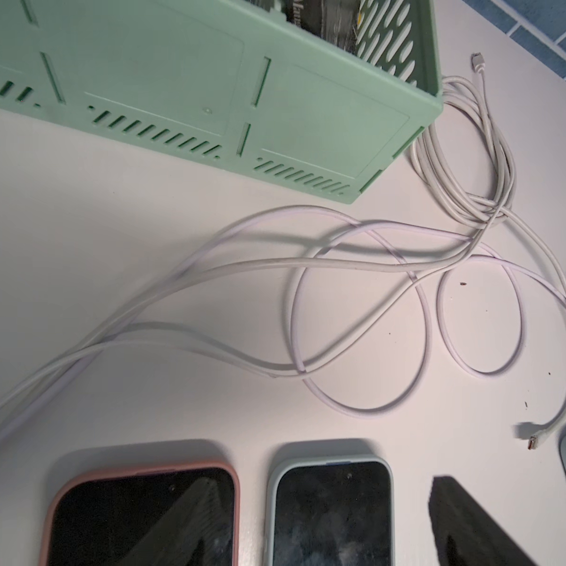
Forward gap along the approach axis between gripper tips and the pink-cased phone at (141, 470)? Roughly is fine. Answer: 3 cm
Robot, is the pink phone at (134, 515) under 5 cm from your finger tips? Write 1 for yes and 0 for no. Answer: 0
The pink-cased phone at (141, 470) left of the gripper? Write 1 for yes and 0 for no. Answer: 1
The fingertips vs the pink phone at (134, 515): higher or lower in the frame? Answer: higher
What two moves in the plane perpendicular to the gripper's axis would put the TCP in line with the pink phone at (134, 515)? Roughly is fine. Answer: 8 cm to the left, then 5 cm down
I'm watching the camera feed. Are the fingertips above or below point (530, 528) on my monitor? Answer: above
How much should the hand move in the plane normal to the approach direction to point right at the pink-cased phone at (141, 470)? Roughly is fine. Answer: 8 cm to the left, then 4 cm down
